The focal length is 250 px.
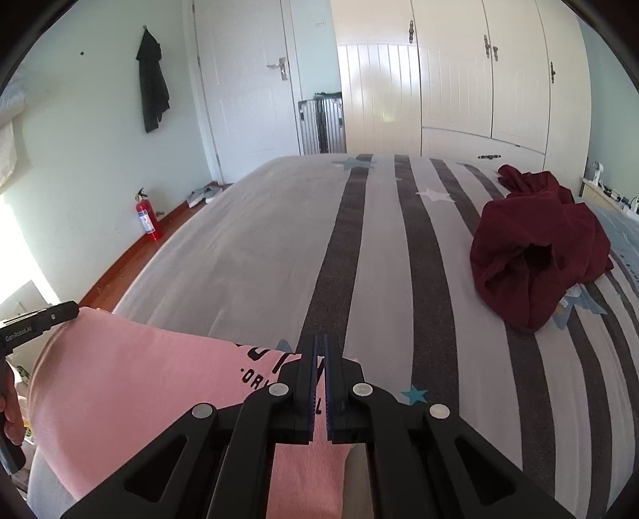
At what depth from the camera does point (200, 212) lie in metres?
0.455

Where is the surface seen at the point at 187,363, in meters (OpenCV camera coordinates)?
(-0.085, 0.055, 0.135)

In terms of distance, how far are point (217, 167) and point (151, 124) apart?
0.820 m

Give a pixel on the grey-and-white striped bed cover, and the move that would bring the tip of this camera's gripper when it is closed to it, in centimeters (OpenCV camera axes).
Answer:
[399,260], offset (9.2, -5.7, 14.8)

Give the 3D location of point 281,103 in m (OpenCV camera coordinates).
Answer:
(-0.283, -1.295, 1.490)

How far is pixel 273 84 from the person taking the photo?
138.9 centimetres

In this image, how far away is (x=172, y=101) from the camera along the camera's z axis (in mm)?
1302

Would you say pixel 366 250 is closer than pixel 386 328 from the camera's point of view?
No

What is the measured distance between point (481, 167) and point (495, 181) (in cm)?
13.2

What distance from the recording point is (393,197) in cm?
40.7

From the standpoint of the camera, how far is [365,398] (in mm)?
71

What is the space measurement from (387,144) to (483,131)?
538 millimetres

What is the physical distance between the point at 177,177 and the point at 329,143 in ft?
4.090

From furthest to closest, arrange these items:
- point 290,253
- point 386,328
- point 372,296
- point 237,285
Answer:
1. point 290,253
2. point 237,285
3. point 372,296
4. point 386,328

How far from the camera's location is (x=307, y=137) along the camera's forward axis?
1.282 metres

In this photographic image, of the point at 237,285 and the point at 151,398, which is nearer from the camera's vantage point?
the point at 151,398

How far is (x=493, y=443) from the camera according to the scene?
11.5cm

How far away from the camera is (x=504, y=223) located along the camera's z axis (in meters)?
0.215

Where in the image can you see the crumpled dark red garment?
(535, 248)
